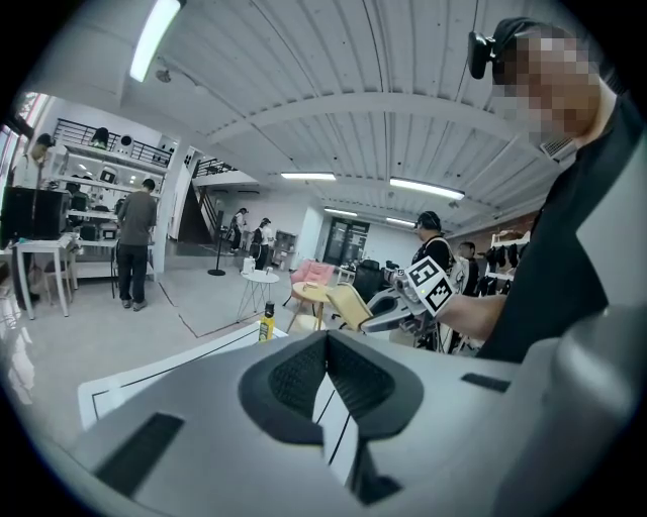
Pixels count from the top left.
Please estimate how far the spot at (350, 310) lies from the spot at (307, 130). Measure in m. 2.64 m
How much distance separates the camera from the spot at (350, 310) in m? 0.31 m
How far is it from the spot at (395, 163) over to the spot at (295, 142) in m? 1.76 m
